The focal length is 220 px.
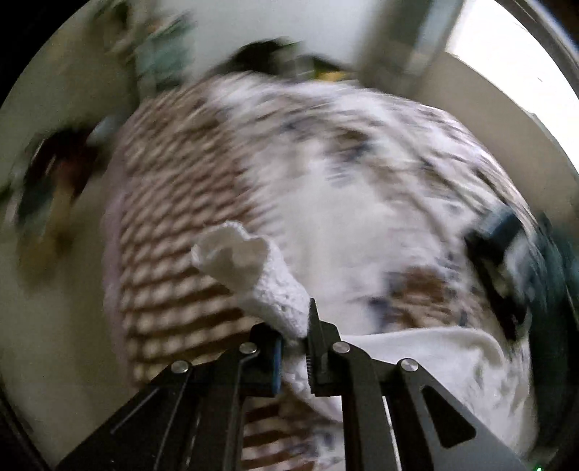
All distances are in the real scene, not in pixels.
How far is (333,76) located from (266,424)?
6.114 ft

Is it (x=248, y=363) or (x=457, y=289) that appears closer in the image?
(x=248, y=363)

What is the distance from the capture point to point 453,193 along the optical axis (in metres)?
0.45

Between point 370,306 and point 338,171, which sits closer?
point 370,306

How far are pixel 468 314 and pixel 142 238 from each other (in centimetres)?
55.4

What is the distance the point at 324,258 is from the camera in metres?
0.27

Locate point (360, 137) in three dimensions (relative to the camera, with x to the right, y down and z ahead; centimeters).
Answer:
(14.6, -23.1, 42.5)

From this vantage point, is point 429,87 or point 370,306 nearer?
point 370,306

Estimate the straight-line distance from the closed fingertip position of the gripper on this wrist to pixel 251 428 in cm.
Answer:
15.3

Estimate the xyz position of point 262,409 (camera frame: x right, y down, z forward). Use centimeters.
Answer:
(-2.9, 16.2, 17.1)

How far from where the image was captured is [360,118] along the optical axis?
48.0 cm

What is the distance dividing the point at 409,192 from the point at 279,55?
4.447ft

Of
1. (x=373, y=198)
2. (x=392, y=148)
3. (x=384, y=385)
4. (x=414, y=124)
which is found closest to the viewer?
(x=384, y=385)

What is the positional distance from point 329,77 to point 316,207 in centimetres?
157.5

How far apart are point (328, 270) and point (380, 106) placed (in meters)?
0.63

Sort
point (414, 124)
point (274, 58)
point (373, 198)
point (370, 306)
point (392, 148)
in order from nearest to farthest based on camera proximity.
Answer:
point (370, 306)
point (373, 198)
point (392, 148)
point (414, 124)
point (274, 58)

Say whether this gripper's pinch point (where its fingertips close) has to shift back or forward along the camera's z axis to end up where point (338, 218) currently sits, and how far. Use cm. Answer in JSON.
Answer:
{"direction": "forward", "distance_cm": 17.1}

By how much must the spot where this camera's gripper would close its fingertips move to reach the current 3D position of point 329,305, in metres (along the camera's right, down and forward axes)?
(0.043, 0.036, 0.118)

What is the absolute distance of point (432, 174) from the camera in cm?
45.6

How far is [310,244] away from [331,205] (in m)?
0.07

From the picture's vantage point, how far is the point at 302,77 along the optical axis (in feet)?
3.98

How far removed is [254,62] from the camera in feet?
3.48

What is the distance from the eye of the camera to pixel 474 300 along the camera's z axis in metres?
0.33

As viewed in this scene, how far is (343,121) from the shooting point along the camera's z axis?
44.7 centimetres

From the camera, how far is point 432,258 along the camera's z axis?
1.087ft

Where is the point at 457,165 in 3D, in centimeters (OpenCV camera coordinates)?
(55.1, -26.4, 55.3)

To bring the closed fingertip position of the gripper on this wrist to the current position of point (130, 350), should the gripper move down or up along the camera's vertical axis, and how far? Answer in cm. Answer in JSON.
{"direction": "down", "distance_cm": 9.5}
